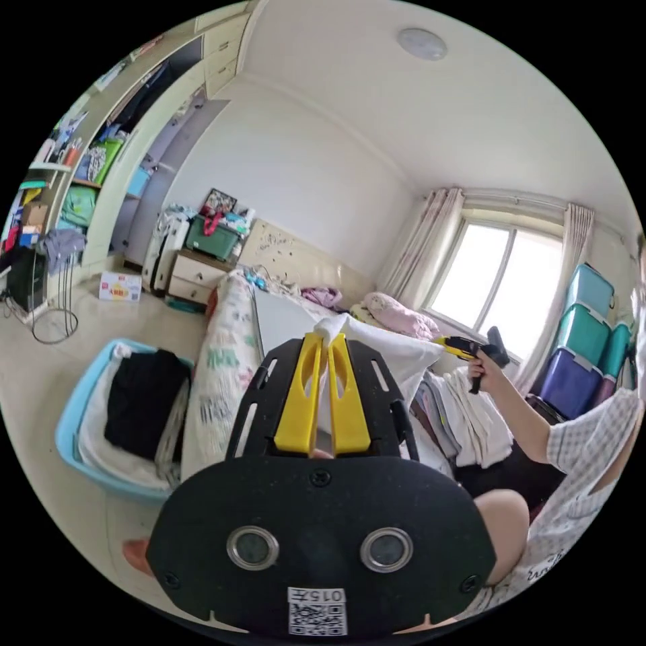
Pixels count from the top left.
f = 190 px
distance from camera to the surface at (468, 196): 1.8 m.
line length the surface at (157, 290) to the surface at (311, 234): 1.9 m.
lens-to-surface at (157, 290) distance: 1.3 m.
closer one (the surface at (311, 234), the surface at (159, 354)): The surface at (159, 354).
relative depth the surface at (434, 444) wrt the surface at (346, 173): -1.5 m.
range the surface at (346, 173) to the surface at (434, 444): 2.9 m.
